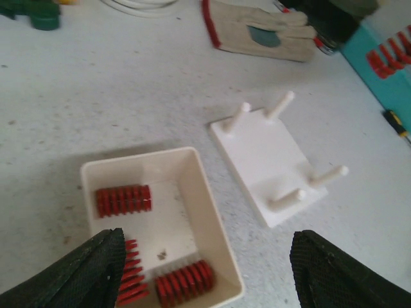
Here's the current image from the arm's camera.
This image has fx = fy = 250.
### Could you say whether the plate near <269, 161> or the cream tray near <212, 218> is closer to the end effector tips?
the cream tray

